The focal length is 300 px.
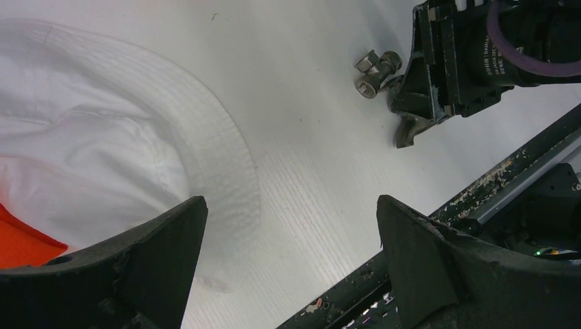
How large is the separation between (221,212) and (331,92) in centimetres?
17.6

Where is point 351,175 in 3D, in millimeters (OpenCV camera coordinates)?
(62, 12, 330)

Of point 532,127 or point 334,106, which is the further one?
point 532,127

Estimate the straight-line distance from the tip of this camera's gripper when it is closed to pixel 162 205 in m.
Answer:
0.11

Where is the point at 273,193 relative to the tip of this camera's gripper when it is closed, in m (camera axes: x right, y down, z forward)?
(-0.020, 0.010, 0.155)

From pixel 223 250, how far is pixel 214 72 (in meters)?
0.17

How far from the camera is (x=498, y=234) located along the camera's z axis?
368 millimetres

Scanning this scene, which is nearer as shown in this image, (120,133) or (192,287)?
(120,133)

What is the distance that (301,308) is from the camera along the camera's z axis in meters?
0.30

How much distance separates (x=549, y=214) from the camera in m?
0.35

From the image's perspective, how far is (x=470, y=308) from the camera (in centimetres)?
7.1

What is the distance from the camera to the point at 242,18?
0.31 m

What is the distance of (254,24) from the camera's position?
31.1 cm

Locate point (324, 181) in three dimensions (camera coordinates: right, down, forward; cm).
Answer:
(3.1, 1.7, 32.1)

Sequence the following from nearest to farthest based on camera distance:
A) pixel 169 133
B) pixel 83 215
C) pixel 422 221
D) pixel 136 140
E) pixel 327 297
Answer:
pixel 422 221 → pixel 83 215 → pixel 136 140 → pixel 169 133 → pixel 327 297

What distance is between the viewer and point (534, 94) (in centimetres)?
41.5

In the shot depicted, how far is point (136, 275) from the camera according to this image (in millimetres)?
83

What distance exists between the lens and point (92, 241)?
6.90 inches

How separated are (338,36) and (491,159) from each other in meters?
0.26

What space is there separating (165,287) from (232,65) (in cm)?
24.7

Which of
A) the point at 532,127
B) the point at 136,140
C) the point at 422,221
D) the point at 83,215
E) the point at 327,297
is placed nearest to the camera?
the point at 422,221

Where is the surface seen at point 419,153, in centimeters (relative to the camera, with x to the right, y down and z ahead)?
(15.0, -1.4, 35.6)

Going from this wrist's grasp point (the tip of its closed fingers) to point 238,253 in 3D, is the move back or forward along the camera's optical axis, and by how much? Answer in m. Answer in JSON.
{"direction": "forward", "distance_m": 0.108}

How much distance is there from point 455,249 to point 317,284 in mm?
251

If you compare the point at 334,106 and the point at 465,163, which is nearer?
the point at 334,106

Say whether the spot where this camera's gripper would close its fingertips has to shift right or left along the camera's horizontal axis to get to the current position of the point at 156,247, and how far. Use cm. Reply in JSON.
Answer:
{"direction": "left", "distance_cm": 4.3}

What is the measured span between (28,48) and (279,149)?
211mm
